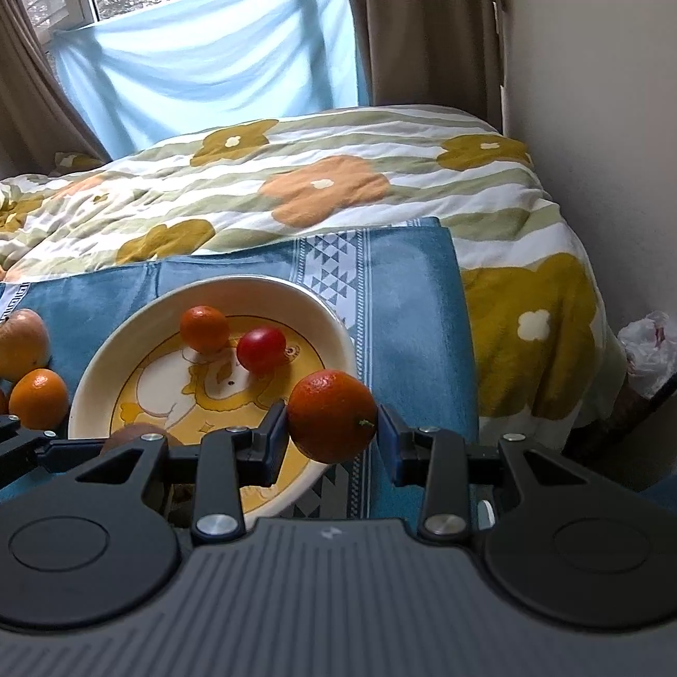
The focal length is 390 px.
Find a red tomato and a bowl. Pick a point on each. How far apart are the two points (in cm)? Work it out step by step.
Red tomato: pixel (262, 346), depth ≈ 25.3 cm
Bowl: pixel (143, 377), depth ≈ 27.9 cm
Gap across the image ≈ 10.6 cm
Depth gap = 27.9 - 25.3 = 2.6 cm
Total distance = √(gap across the image² + depth gap²) = √(10.6² + 2.6²) = 10.9 cm
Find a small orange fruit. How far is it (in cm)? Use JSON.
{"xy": [39, 400], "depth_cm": 23.6}
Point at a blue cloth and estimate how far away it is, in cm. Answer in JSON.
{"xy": [149, 76], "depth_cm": 128.8}
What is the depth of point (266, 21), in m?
1.166
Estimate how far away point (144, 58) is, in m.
1.225
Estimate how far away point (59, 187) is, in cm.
116.8
